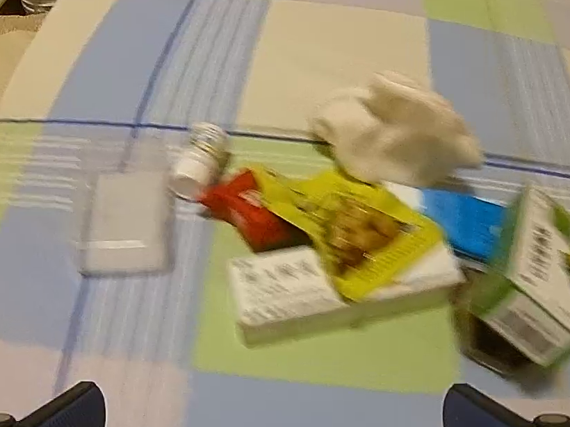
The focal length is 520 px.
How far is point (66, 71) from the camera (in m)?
0.386
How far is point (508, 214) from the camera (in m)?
0.300
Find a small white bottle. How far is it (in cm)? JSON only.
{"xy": [199, 161], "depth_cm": 31.7}
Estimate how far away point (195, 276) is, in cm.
30.4
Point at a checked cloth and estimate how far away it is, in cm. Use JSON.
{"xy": [322, 30], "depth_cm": 41.7}
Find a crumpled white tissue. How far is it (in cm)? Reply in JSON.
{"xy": [399, 130], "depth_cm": 30.6}
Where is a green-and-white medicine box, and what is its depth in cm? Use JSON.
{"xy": [531, 280], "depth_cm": 22.9}
